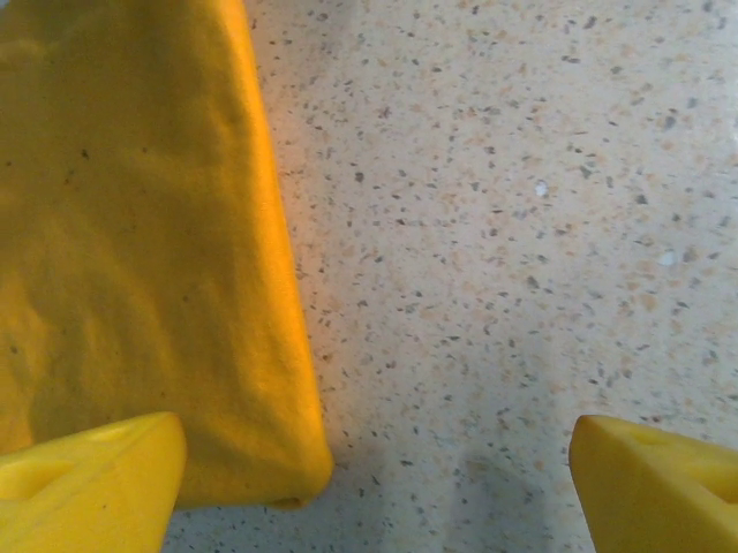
The camera depth at the orange-yellow t-shirt near 127,230 is 0.19 m.
Along the camera's viewing axis, pixel 735,289 is 0.12 m out.
From the lens, pixel 313,242 is about 0.17 m away.
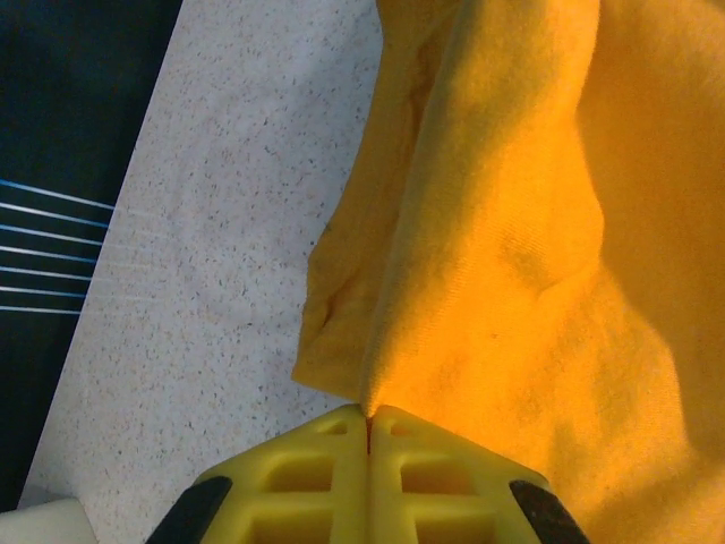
The camera depth at pixel 83,204 is 0.39 m.
Along the camera's viewing axis, pixel 568,186 is 0.13 m out.
From the lens, pixel 406,50 is about 0.20 m away.
